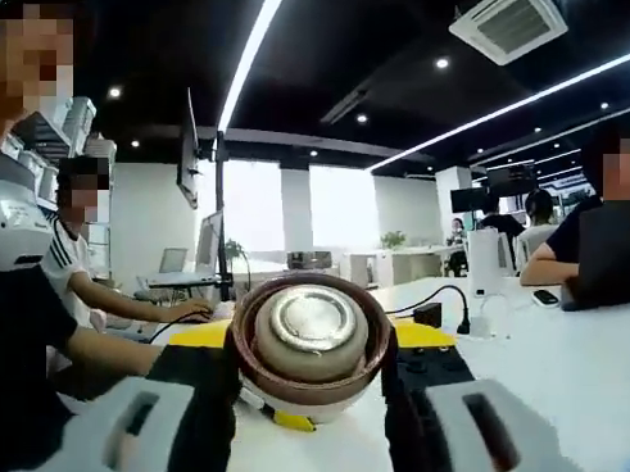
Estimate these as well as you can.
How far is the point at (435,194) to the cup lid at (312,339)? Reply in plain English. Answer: In the real scene, the point at (435,194) and the cup lid at (312,339) are separated by 6836 mm, point to point.
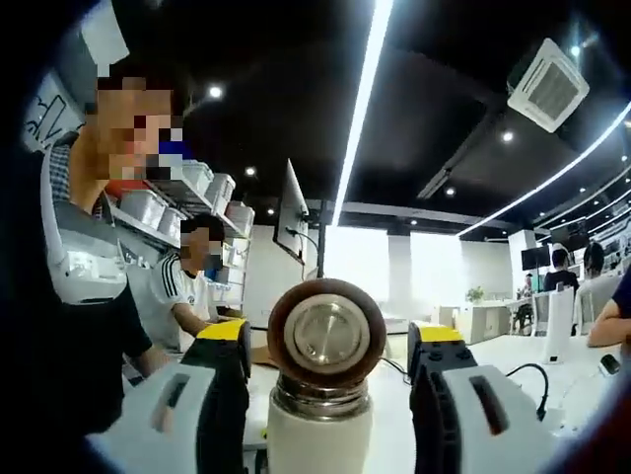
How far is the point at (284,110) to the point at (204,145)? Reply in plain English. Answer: In the real scene, the point at (284,110) and the point at (204,145) are separated by 1569 mm, point to point.
